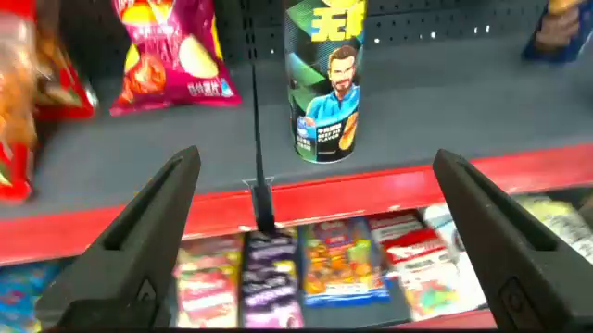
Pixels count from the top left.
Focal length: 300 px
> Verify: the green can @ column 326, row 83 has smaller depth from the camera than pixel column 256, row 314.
yes
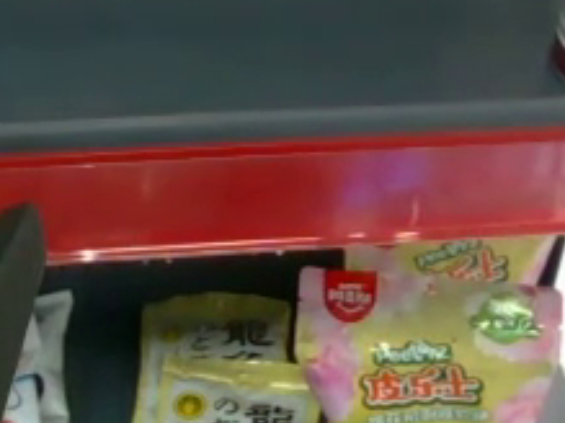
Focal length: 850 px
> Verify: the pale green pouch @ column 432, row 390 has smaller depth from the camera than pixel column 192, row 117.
no
